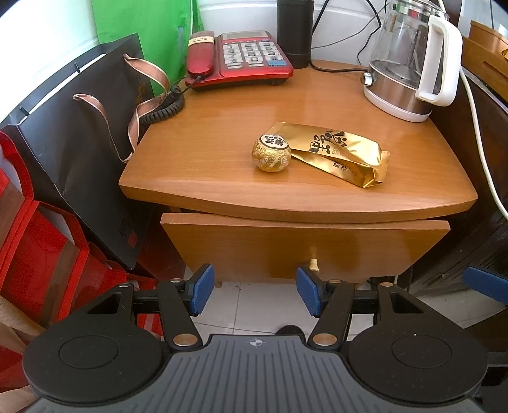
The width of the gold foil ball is 3.6 cm.
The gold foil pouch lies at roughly 22.1 cm from the camera.
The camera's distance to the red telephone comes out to 33.8 cm.
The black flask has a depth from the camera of 34.1 cm.
